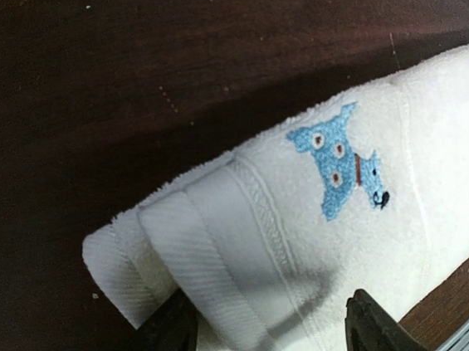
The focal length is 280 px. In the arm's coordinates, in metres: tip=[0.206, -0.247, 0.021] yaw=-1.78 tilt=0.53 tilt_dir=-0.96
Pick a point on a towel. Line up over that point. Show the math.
Towel: pixel (372, 192)
Spot straight below the gripper: (270, 304)
Error right in the image: about 0.036 m
Error up in the image: about 0.041 m
Image right, in the arm's axes = (cos(yaw), sin(yaw)) = (cos(-1.78), sin(-1.78)) = (-0.208, -0.978)
Image up, in the arm's axes = (-sin(yaw), cos(yaw)) = (0.978, -0.208)
Move = error right * image right + error up * image up = 0.036 * (-0.208, -0.978) + 0.041 * (0.978, -0.208) = (0.033, -0.044) m
New position = tip + move = (0.206, -0.247) + (0.033, -0.044) = (0.239, -0.291) m
Length of the move = sqrt(0.033^2 + (-0.044)^2) = 0.055 m
Lined up before the move (within 0.02 m)? 0.055 >= 0.02, so no
